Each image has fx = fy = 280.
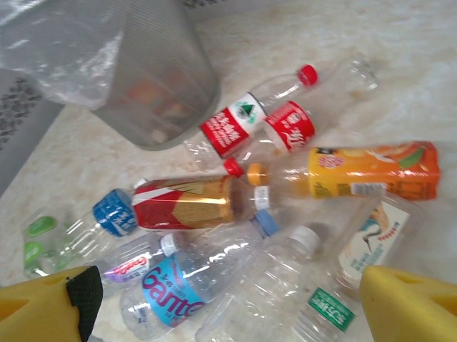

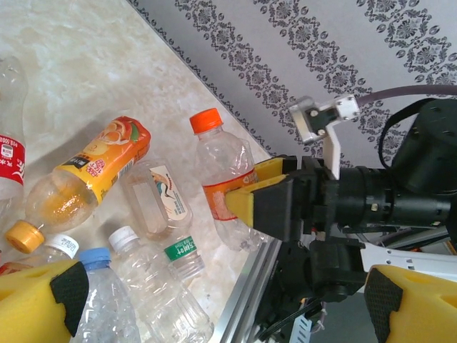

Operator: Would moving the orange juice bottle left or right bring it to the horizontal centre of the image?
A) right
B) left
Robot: A)
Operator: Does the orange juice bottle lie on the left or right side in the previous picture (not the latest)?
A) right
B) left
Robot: A)
